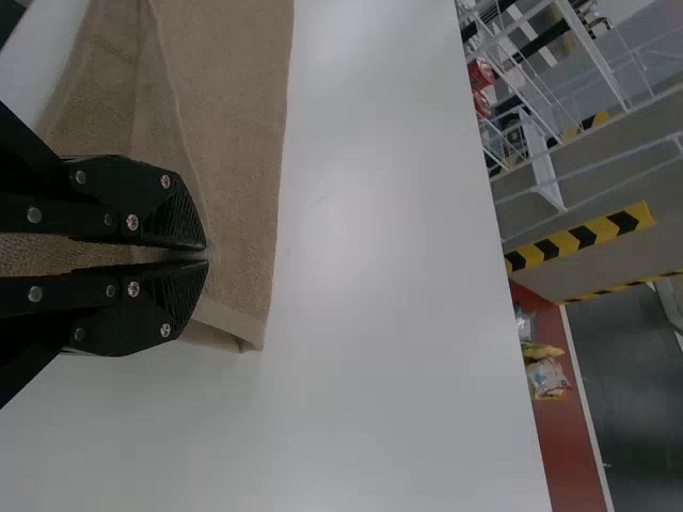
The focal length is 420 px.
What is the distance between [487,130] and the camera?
236.0cm

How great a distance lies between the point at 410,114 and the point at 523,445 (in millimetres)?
450

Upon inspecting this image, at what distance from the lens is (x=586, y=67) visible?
8.026 feet

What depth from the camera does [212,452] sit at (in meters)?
0.248

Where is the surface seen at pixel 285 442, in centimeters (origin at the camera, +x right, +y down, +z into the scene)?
(-4.1, 12.7, 28.2)

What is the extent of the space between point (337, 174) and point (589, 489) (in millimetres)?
2702

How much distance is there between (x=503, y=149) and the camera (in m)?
2.447

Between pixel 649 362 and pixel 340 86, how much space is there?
4760 millimetres

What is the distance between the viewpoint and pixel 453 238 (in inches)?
21.54

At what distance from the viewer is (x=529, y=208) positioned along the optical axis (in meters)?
2.386

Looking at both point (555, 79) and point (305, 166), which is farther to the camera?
point (555, 79)

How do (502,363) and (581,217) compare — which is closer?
(502,363)

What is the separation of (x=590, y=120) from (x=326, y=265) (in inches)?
98.81

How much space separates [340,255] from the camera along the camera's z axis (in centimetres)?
39.1

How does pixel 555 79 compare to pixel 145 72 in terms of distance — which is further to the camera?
pixel 555 79

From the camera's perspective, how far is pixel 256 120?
0.360 meters

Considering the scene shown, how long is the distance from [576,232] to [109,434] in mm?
2366

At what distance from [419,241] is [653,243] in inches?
88.46

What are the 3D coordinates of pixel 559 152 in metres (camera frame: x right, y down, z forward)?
(1.214, -0.580, 2.378)

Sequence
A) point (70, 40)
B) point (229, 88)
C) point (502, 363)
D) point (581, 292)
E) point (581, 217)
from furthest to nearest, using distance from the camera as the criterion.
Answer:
1. point (581, 292)
2. point (581, 217)
3. point (502, 363)
4. point (229, 88)
5. point (70, 40)

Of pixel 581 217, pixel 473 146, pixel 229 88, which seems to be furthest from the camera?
pixel 581 217

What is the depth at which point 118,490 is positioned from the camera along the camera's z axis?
211 mm

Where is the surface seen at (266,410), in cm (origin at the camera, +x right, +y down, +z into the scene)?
(-5.4, 10.6, 28.2)
